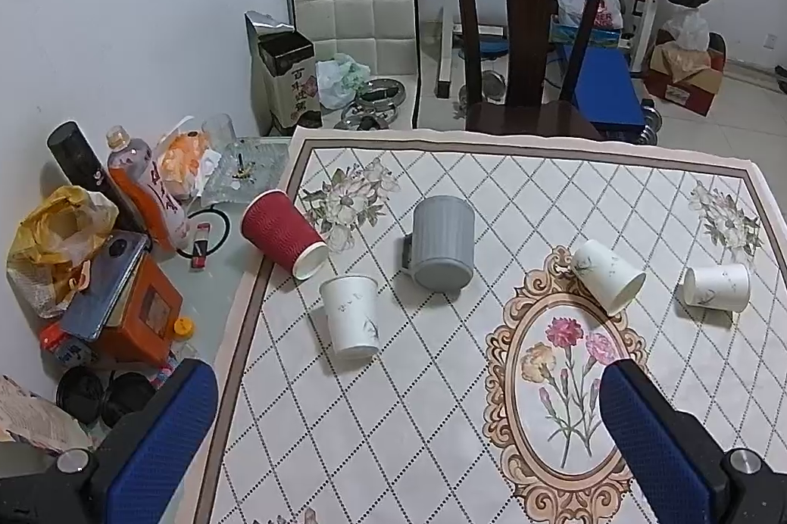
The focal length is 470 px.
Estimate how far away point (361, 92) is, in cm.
139.3
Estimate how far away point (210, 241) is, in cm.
69.6
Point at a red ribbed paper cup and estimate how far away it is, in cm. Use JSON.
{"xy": [278, 229], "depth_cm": 61.0}
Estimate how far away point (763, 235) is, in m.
0.641
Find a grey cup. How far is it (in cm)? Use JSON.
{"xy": [438, 254], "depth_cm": 56.4}
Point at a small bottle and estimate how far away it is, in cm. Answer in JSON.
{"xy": [130, 165], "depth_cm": 54.8}
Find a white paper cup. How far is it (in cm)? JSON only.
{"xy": [719, 288], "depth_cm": 52.8}
